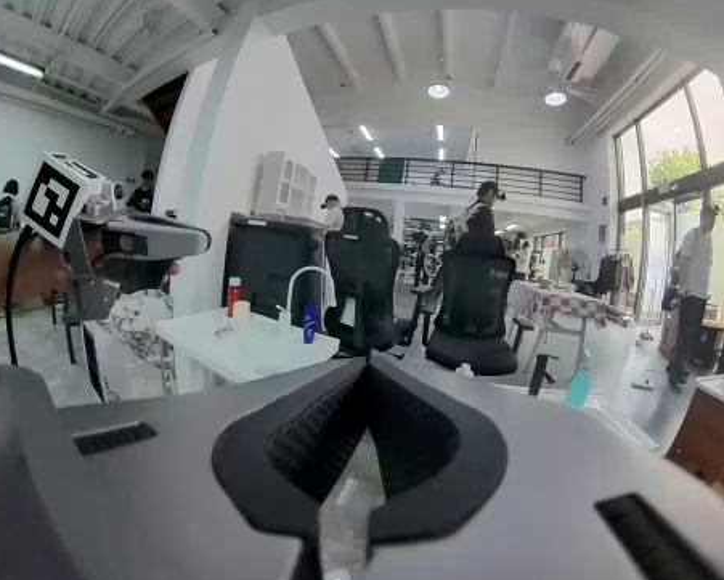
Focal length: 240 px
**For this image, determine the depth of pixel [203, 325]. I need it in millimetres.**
1093 millimetres.

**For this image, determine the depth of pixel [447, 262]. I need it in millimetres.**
1678 millimetres.

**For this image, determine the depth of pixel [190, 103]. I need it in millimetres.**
1474 millimetres.

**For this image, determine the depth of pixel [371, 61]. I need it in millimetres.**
5004 millimetres.

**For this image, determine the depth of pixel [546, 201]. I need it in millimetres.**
5079 millimetres.

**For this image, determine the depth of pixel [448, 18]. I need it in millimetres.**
2912 millimetres.

